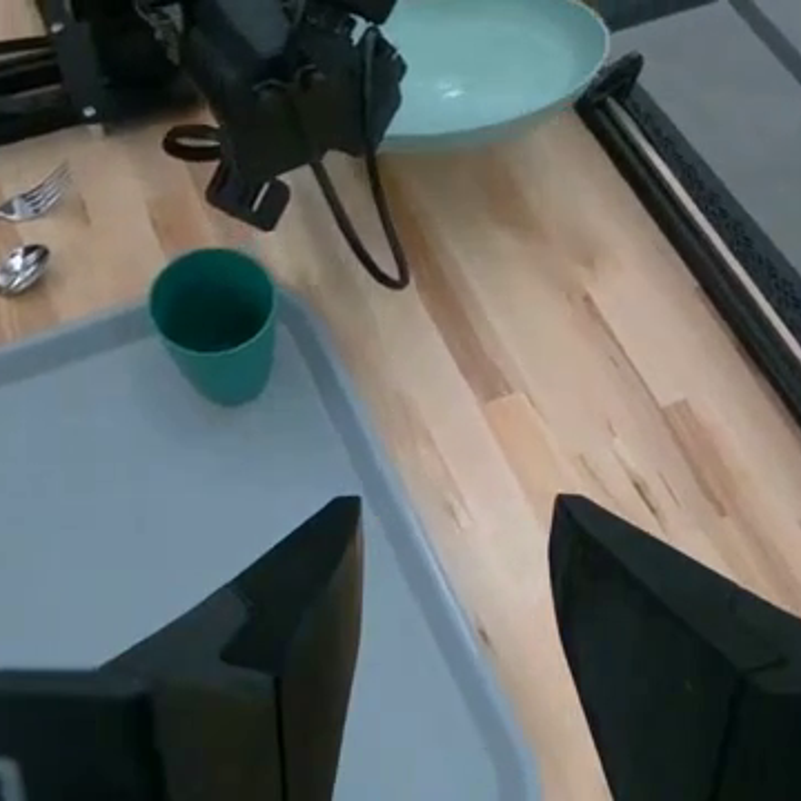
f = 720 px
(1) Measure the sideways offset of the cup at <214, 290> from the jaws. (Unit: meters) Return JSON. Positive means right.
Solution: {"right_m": -0.131}
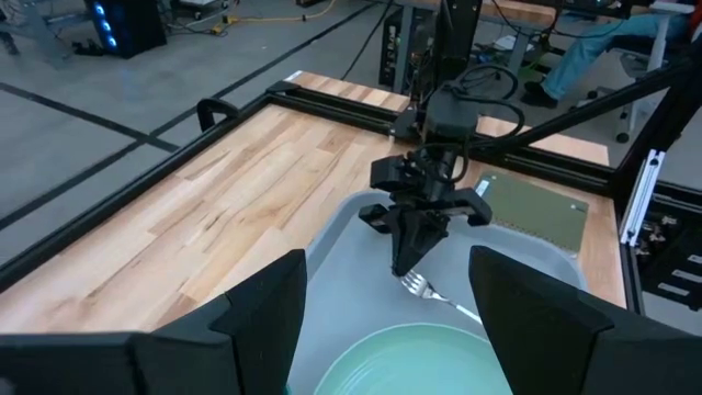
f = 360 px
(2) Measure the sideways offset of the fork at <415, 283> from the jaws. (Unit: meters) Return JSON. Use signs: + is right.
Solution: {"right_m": 0.065}
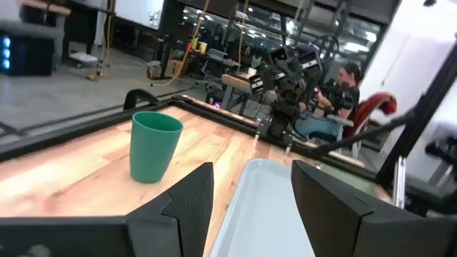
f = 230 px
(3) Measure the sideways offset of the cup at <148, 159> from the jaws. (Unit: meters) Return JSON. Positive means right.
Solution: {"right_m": -0.139}
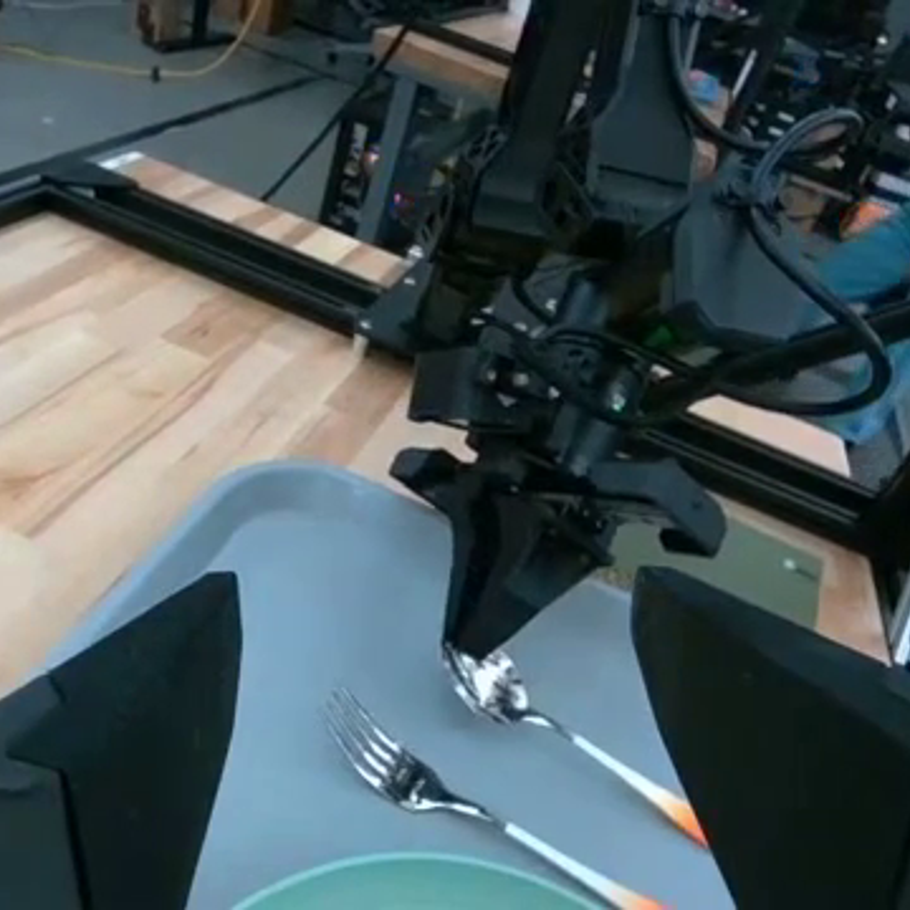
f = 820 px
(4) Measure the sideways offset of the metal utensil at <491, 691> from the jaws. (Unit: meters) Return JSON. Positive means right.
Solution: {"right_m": 0.055}
